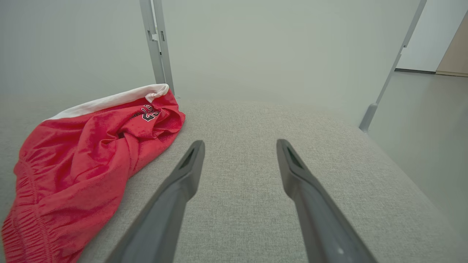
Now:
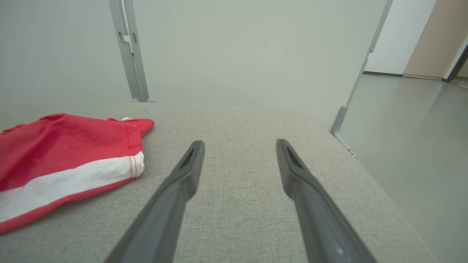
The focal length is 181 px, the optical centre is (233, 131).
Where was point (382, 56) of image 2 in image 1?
[415, 52]
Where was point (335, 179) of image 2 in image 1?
[372, 179]
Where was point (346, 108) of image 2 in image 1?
[375, 106]
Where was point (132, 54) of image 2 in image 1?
[160, 53]
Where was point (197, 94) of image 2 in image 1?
[221, 91]
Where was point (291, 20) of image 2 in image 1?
[319, 14]
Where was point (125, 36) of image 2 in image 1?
[153, 35]
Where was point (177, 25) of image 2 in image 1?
[203, 22]
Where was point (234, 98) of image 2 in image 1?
[257, 95]
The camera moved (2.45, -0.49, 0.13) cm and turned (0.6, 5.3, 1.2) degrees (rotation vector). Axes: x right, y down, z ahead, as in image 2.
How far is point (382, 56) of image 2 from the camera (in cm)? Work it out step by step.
Match in image 1: (415, 52)
Lens distortion: too large to triangulate
Depth by eye ≈ 291.7 cm
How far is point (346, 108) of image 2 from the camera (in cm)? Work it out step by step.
Match in image 1: (375, 106)
Lens distortion: small
With the camera's turn undone = (375, 106) rotated by (-0.6, -5.3, -1.2) degrees = (349, 107)
Parallax in x = 349 − 346 = 3 px, too small to triangulate
Depth by eye ≈ 91.5 cm
